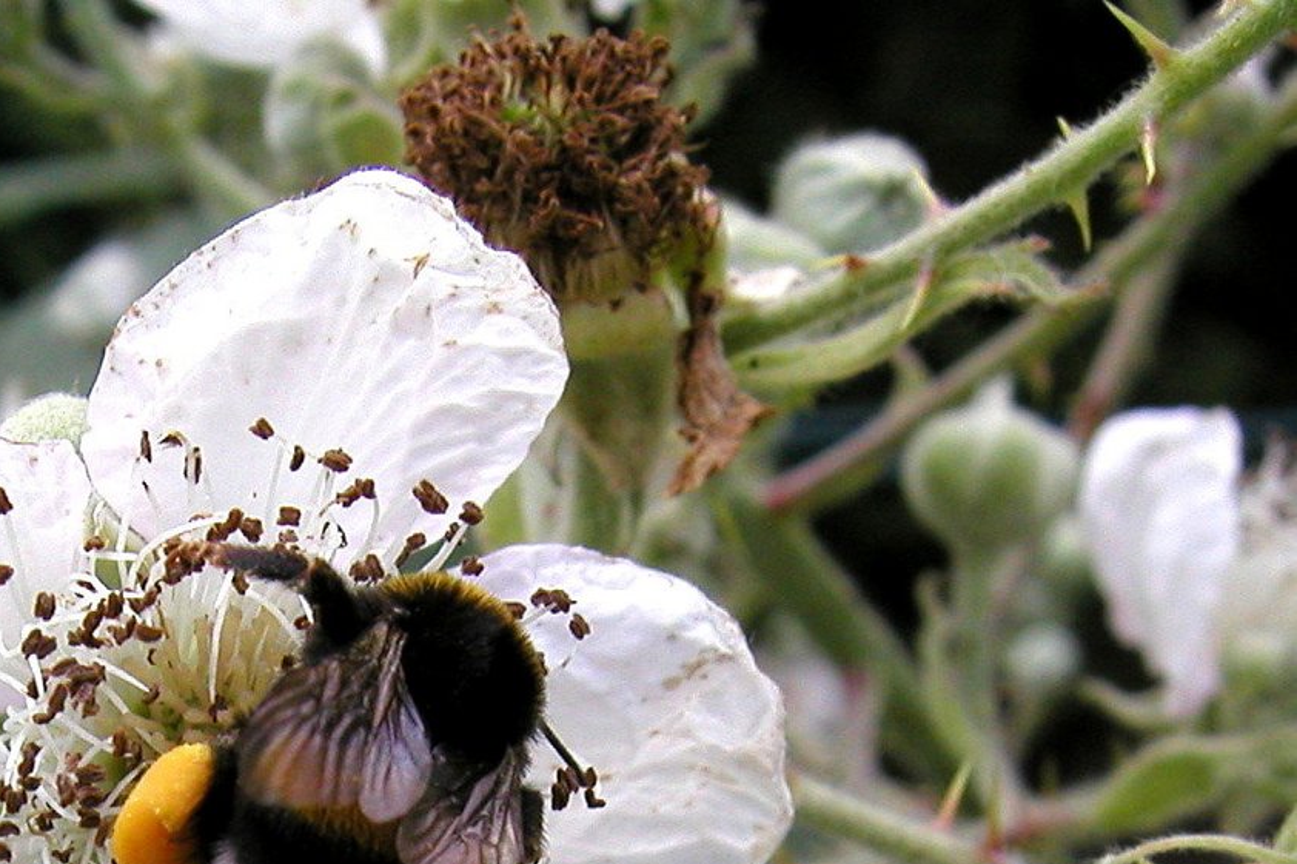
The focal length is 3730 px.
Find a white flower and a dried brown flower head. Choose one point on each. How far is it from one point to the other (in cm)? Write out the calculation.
White flower: pixel (136, 667), depth ≈ 13.0 cm
Dried brown flower head: pixel (564, 154), depth ≈ 12.6 cm
Difference across the image ≈ 2.3 cm
Depth difference = 13.0 - 12.6 = 0.4 cm
Straight-line distance = sqrt(difference across the image^2 + depth difference^2) = sqrt(2.3^2 + 0.4^2) = 2.3 cm
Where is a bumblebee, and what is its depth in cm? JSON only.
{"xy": [365, 800], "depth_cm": 11.6}
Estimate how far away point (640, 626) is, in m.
0.12
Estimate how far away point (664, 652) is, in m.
0.12
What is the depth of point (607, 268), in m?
0.13
